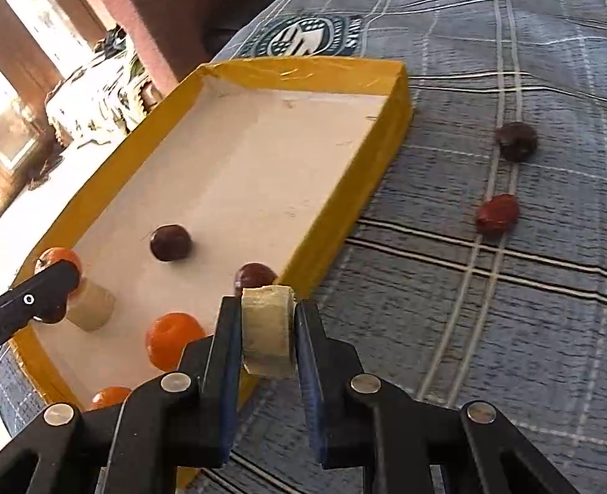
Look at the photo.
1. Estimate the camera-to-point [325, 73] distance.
297 millimetres
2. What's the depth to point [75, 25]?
2394 millimetres
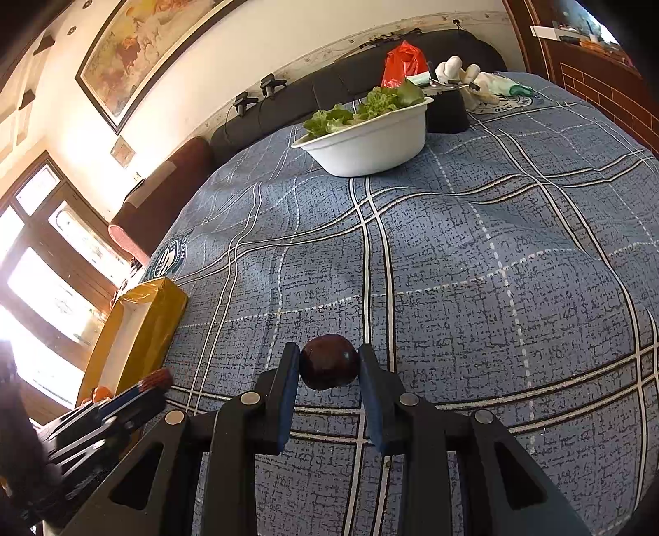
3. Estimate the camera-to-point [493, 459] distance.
45 millimetres
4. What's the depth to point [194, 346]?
218 millimetres
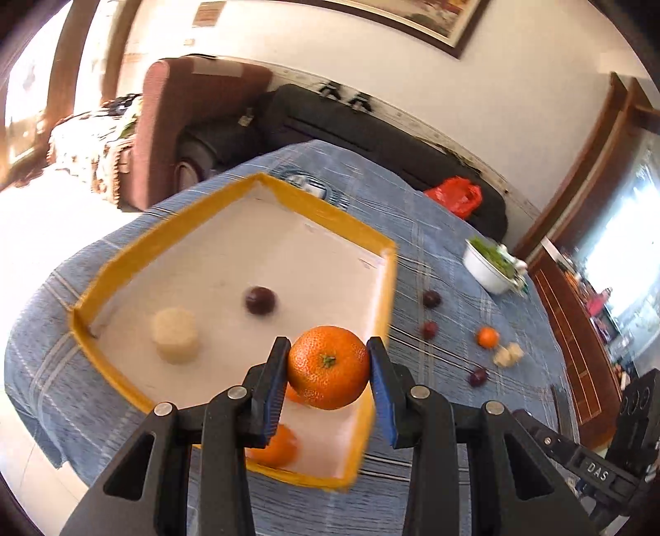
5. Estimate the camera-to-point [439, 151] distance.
1439 millimetres
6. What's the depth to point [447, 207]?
1098 millimetres
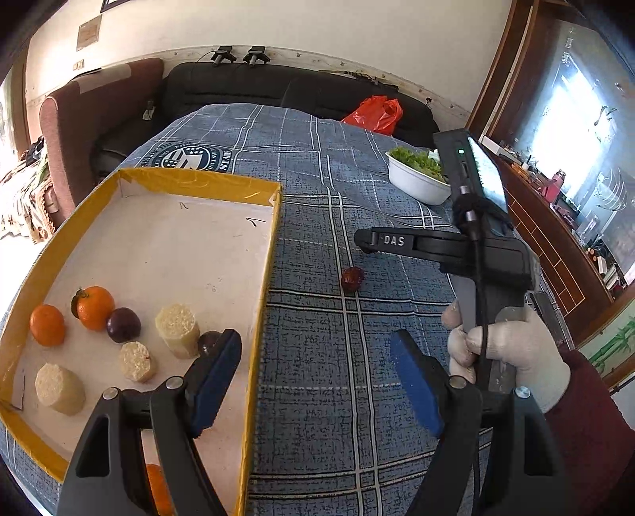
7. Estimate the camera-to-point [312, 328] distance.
202 millimetres
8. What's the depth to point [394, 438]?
149 millimetres
